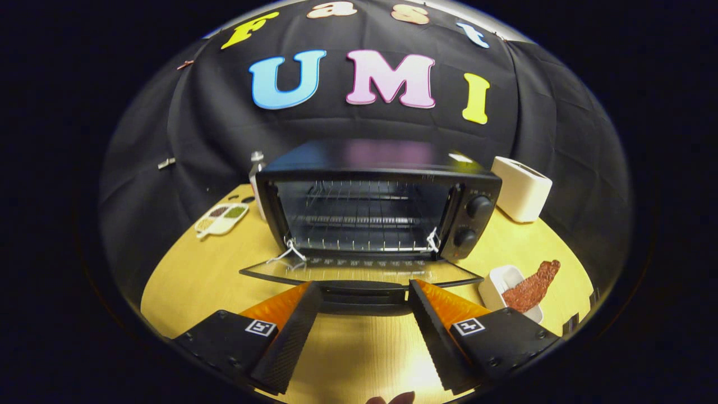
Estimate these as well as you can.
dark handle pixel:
[363, 289]
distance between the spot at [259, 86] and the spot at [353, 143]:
58.3 centimetres
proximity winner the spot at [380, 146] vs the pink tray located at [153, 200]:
no pink tray in this image
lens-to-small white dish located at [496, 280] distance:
21.9 centimetres
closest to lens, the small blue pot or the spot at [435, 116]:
not in this picture
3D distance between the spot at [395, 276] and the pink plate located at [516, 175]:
not in frame
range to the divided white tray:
40.0 centimetres
